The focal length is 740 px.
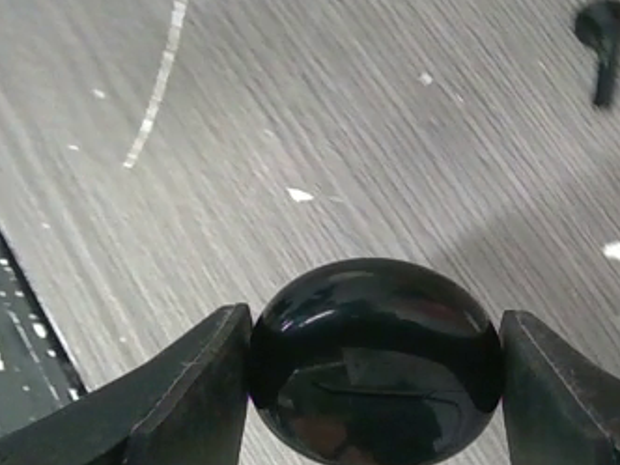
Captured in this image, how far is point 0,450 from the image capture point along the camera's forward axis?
8.2 centimetres

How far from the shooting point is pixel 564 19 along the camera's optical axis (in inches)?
8.60

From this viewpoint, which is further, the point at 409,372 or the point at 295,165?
the point at 295,165

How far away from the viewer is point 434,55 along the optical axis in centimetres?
23.5

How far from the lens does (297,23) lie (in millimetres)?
255

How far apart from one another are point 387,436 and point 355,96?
5.40 inches

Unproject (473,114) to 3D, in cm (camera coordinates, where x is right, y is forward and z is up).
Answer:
(5.2, 23.0, 3.7)

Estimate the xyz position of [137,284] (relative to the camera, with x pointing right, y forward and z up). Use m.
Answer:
(-0.063, 0.280, -0.019)

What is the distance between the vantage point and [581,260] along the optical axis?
0.708 feet

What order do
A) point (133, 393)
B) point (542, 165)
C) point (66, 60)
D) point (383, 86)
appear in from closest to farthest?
1. point (133, 393)
2. point (542, 165)
3. point (383, 86)
4. point (66, 60)

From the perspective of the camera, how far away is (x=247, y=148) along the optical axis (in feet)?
0.86

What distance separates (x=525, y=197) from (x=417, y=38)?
0.06 m

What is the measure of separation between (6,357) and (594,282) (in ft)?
0.74

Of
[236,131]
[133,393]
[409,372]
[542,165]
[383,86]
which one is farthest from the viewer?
[236,131]

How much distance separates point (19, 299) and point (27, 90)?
83 mm

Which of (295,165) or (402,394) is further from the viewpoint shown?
(295,165)

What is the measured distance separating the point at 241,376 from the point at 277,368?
0.01m

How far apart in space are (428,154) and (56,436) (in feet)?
0.56

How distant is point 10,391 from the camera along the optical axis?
302mm

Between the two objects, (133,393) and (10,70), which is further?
(10,70)

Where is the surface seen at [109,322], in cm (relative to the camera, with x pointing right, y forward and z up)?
(-7.5, 28.5, -3.4)

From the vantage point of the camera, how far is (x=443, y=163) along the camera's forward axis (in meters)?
0.23

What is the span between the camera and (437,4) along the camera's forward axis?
235mm
